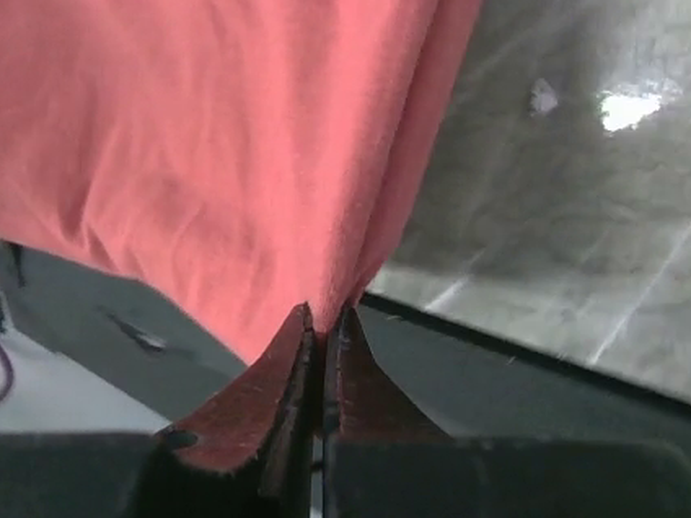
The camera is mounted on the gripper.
From the viewpoint of this photo, point (17, 359) is 498mm away.
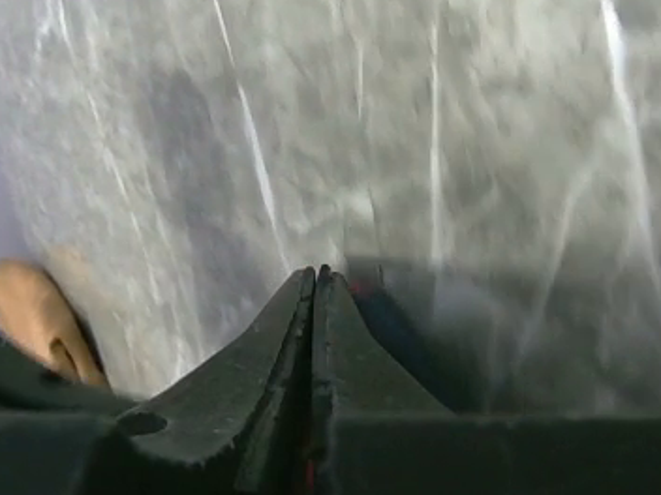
From the viewpoint of this photo, point (61, 102) is 315mm away.
